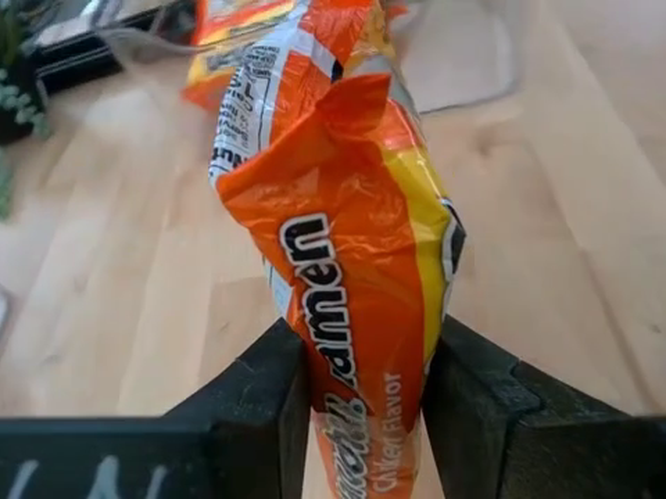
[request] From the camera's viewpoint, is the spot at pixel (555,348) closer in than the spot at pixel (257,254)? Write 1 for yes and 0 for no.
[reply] 1
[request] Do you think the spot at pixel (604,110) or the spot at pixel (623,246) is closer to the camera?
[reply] That's the spot at pixel (623,246).
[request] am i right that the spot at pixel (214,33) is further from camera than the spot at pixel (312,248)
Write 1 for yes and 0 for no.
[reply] 1
